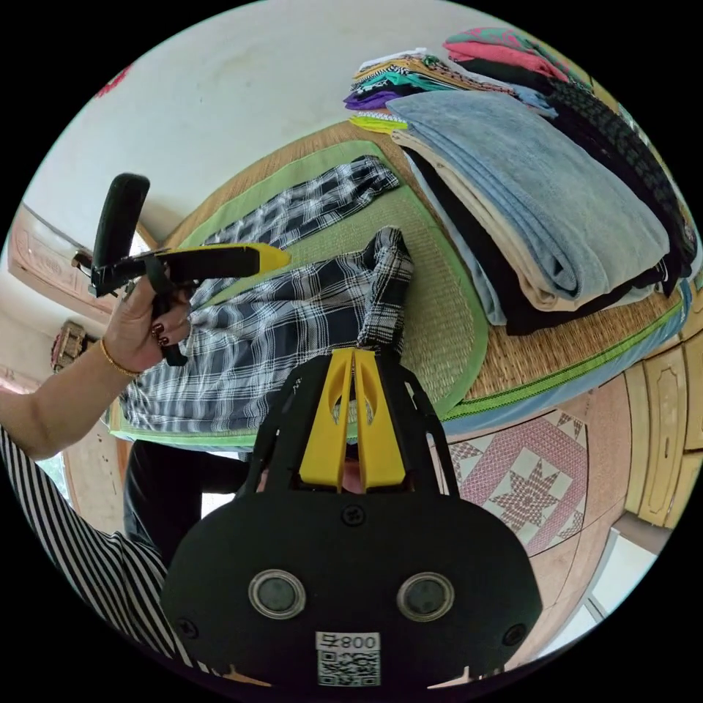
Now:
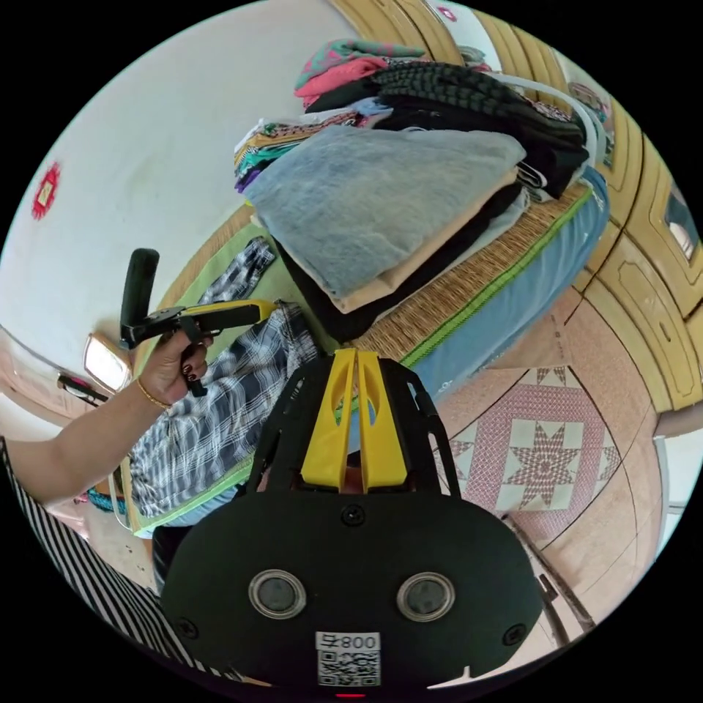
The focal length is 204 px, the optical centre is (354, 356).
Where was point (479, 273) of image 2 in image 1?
[614, 328]
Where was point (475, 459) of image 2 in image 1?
[477, 468]
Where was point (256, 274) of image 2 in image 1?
[370, 194]
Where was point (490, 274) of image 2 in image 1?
[620, 333]
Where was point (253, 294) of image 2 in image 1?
[356, 215]
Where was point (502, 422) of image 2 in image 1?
[514, 446]
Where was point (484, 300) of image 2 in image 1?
[611, 356]
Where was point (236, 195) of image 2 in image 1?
[342, 108]
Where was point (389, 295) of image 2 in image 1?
[567, 311]
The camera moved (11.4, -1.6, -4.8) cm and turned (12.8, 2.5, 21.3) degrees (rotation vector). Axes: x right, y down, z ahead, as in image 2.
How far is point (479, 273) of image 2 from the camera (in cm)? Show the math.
Match in image 1: (614, 328)
Lens distortion: too large to triangulate
Estimated depth ≈ 17.3 cm
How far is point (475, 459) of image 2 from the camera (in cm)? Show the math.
Match in image 1: (477, 468)
Lens distortion: too large to triangulate
Estimated depth ≈ 49.3 cm
